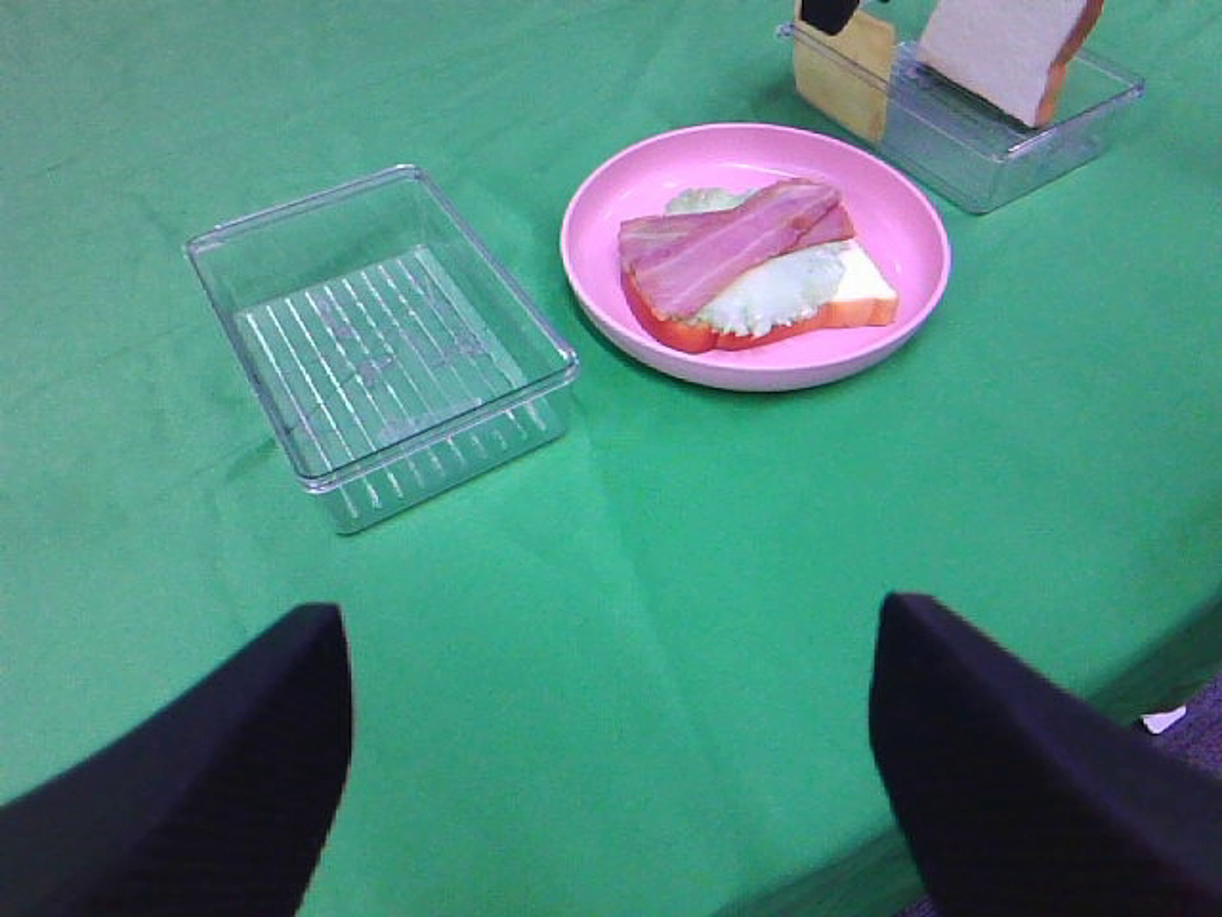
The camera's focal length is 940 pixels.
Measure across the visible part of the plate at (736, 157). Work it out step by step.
Physical span ~ 20.7 cm
Opposite edges: (561, 247), (948, 267)
Apparent span = sqrt((948 - 561)**2 + (267 - 247)**2) = 388 px
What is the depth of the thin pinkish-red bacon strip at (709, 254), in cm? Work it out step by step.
Physical span ~ 12.9 cm
Opposite edges: (625, 277), (849, 218)
Apparent span = sqrt((849 - 625)**2 + (277 - 218)**2) = 232 px
Distance from the camera = focal length * physical span / apparent span = 940 * 12.9 / 232 = 52.3 cm
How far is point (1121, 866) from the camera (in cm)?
6.8
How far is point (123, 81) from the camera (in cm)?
69.4
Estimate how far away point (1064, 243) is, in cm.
55.8
